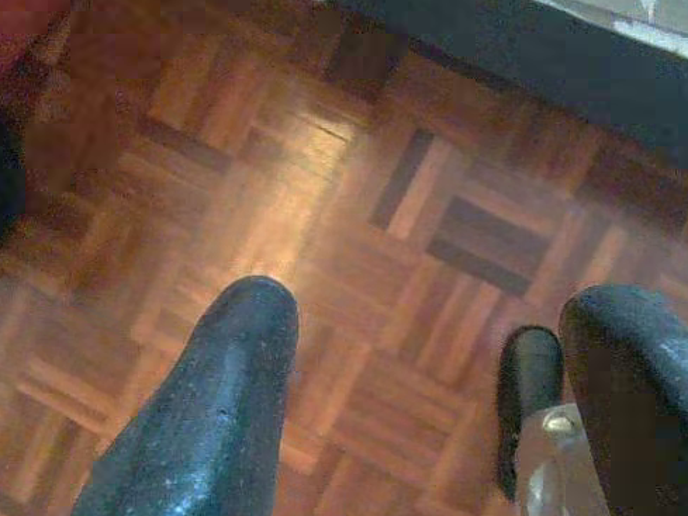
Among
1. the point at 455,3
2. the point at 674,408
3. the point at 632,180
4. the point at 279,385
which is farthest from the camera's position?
the point at 632,180

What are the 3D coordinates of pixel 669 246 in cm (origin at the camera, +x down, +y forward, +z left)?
(-1.4, 63.2, -37.7)

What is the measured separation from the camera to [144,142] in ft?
2.31

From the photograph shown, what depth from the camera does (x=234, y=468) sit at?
0.06 metres

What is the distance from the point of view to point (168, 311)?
69.8cm

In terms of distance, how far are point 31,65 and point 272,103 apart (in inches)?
11.61

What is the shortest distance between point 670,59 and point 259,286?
0.45m

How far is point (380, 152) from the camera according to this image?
2.200 ft

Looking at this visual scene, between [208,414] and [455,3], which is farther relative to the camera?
[455,3]

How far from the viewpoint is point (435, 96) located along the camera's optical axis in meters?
0.66

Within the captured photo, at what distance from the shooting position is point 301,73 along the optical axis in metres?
0.68

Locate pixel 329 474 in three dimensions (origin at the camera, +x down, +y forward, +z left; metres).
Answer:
(0.258, 0.674, 0.017)

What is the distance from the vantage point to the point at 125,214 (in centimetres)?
70.5

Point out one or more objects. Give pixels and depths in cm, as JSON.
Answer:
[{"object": "parquet floor", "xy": [289, 225], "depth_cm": 68.1}]

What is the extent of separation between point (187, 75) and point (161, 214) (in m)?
0.17

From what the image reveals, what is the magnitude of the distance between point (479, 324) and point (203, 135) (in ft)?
1.29

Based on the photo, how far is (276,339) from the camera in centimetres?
8.5

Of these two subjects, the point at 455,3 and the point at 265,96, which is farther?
the point at 265,96
